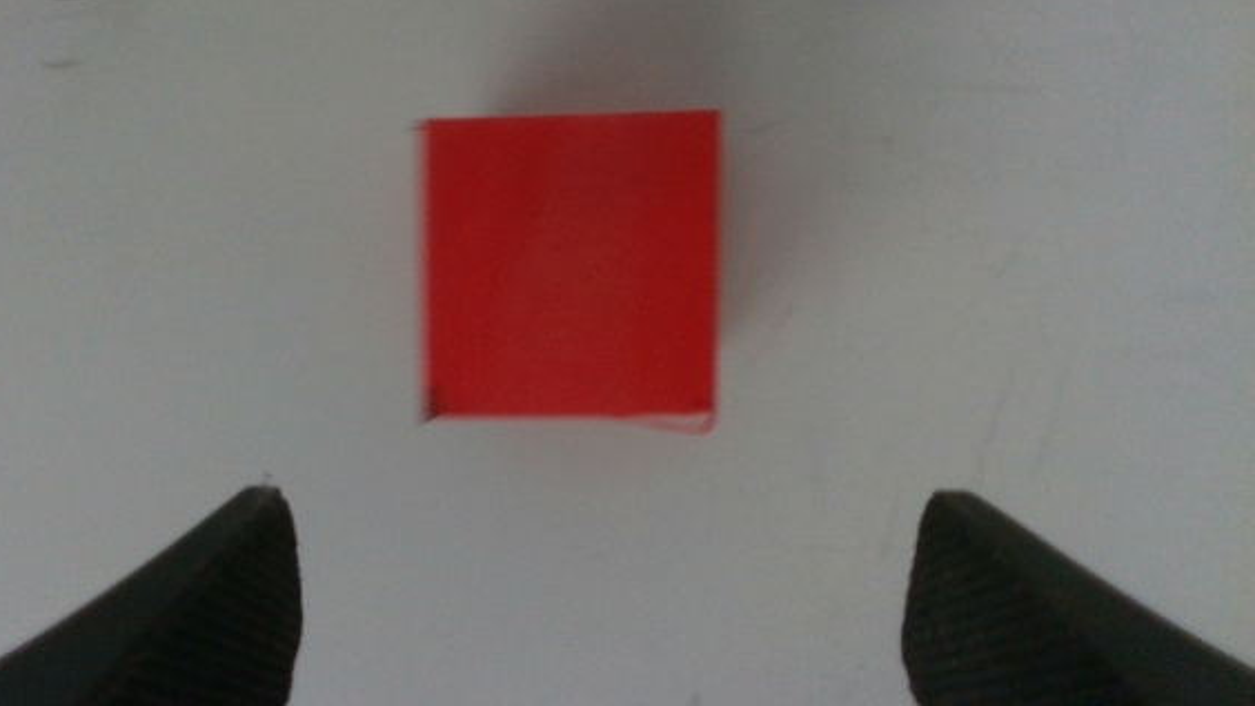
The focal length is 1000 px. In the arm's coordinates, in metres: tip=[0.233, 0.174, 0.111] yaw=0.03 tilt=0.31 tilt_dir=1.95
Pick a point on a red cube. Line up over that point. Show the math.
Red cube: at (570, 197)
Going straight down, the gripper lands at: (624, 414)
Offset right in the picture ≈ -0.008 m
Offset up in the picture ≈ 0.046 m
Picture right, in the arm's axes = (cos(yaw), sin(yaw)) = (cos(0.03), sin(0.03)) = (1.000, 0.030)
Picture up, in the arm's axes = (-sin(yaw), cos(yaw)) = (-0.030, 1.000)
Move = offset right · picture right + offset up · picture up = -0.008 · (1.000, 0.030) + 0.046 · (-0.030, 1.000) = (-0.009, 0.046) m
Goal = tip + move = (0.233, 0.174) + (-0.009, 0.046) = (0.224, 0.220) m
Distance to move = √((-0.009)² + 0.046²) = 0.047 m
Lined up before the move (within 0.02 m)? 0.047 ≥ 0.02, so no
